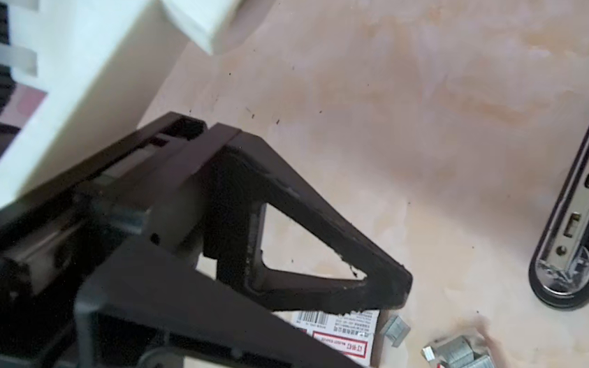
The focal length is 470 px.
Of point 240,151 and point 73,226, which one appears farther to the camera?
point 240,151

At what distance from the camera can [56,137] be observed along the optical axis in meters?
0.117

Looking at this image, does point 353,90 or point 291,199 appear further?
point 353,90

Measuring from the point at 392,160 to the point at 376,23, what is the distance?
4.68 inches

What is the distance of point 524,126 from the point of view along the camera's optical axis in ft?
0.904

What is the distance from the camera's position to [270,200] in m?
0.167

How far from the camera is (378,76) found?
36.8 centimetres

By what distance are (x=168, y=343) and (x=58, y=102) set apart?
54 mm

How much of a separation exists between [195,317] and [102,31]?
0.191 feet

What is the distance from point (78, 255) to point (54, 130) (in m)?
0.030

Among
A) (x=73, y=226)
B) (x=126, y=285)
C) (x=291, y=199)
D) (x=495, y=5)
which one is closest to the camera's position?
(x=126, y=285)

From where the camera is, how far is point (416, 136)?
326 mm

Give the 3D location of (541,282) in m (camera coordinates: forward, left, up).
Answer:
(0.232, -0.134, -0.050)

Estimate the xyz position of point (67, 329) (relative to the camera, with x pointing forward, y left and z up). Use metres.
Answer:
(0.116, 0.050, -0.032)

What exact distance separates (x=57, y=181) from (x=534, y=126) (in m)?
0.251

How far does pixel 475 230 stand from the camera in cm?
27.5

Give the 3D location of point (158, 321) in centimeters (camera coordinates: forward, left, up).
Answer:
(10.2, 2.7, -2.7)

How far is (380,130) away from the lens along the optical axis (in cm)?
34.9

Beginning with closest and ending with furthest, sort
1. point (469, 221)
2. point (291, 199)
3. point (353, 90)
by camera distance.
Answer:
point (291, 199)
point (469, 221)
point (353, 90)

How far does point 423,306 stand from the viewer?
0.921ft

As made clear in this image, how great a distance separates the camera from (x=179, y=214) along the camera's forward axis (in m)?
0.142

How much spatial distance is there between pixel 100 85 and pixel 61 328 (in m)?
0.052

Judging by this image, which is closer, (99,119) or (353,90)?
(99,119)
